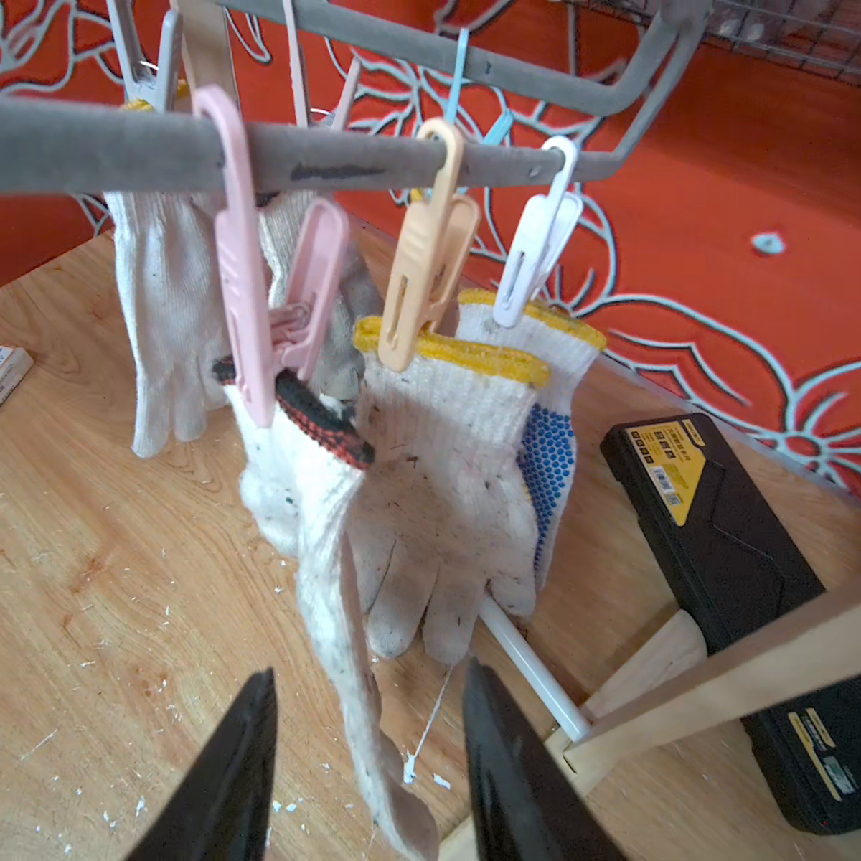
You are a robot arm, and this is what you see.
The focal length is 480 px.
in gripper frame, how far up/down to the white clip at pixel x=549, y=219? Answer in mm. In the gripper's own frame, the vertical correction needed to align with the white clip at pixel x=549, y=219 is 70 mm up.
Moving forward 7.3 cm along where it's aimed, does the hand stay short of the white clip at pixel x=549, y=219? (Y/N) Y
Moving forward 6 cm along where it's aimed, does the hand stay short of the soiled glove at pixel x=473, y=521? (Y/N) Y
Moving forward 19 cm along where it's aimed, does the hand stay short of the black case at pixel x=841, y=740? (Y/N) N
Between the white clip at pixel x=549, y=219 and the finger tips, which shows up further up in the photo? The white clip at pixel x=549, y=219 is further up in the photo.
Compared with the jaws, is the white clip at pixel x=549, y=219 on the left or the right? That's right.
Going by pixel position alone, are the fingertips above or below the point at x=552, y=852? The fingertips appear above the point at x=552, y=852 in the image.
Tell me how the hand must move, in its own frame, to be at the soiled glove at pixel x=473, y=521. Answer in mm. You'd move 49 mm to the right, 60 mm down and 130 mm forward.
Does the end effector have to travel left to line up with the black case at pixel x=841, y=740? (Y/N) N
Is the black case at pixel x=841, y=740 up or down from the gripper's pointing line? For pointing at the black case at pixel x=841, y=740, the required vertical shift in the end effector's frame is down.
